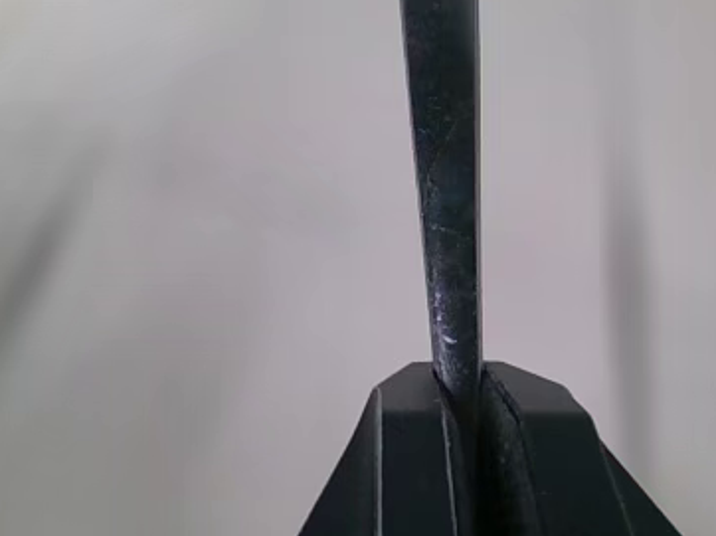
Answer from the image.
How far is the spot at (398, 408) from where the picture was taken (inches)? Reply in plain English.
From the lens, the spot at (398, 408) is about 3.2 inches away.
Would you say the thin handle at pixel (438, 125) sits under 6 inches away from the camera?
Yes.
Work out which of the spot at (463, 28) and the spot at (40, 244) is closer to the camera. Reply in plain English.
In the comparison between the spot at (463, 28) and the spot at (40, 244), the closer to the camera is the spot at (463, 28).
